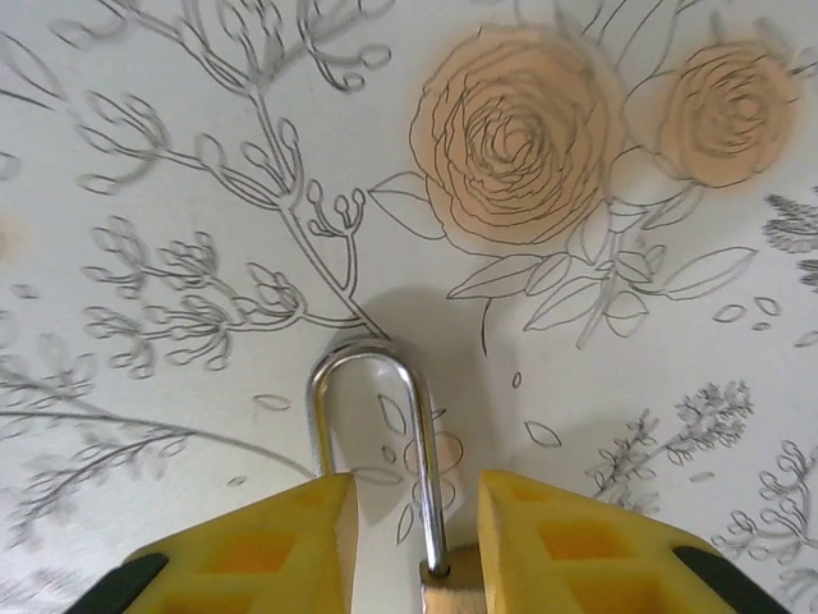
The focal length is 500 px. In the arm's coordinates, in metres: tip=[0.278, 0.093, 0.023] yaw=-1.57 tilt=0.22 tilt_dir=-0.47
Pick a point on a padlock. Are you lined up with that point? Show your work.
Padlock: at (453, 589)
Going straight down, the gripper lands at: (412, 460)
Gap right in the image ≈ 0.008 m
Gap up in the image ≈ -0.029 m
Image right, in the arm's axes = (cos(yaw), sin(yaw)) = (cos(-1.57), sin(-1.57)) = (0.001, -1.000)
Image up, in the arm's axes = (-sin(yaw), cos(yaw)) = (1.000, 0.001)
Move = gap right * image right + gap up * image up = 0.008 * (0.001, -1.000) + (-0.029) * (1.000, 0.001) = (-0.029, -0.008) m
Goal = tip + move = (0.278, 0.093) + (-0.029, -0.008) = (0.249, 0.085) m
Length of the move = sqrt((-0.029)^2 + (-0.008)^2) = 0.030 m
Lined up (within 0.02 m)? 0.030 >= 0.02, so no
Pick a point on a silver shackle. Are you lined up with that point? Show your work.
Silver shackle: at (381, 351)
Going straight down, the gripper lands at: (412, 460)
Gap right in the image ≈ -0.006 m
Gap up in the image ≈ 0.025 m
Image right, in the arm's axes = (cos(yaw), sin(yaw)) = (cos(-1.57), sin(-1.57)) = (0.001, -1.000)
Image up, in the arm's axes = (-sin(yaw), cos(yaw)) = (1.000, 0.001)
Move = gap right * image right + gap up * image up = -0.006 * (0.001, -1.000) + 0.025 * (1.000, 0.001) = (0.025, 0.006) m
Goal = tip + move = (0.278, 0.093) + (0.025, 0.006) = (0.303, 0.099) m
Length of the move = sqrt(0.025^2 + 0.006^2) = 0.026 m
Lined up (within 0.02 m)? 0.026 >= 0.02, so no
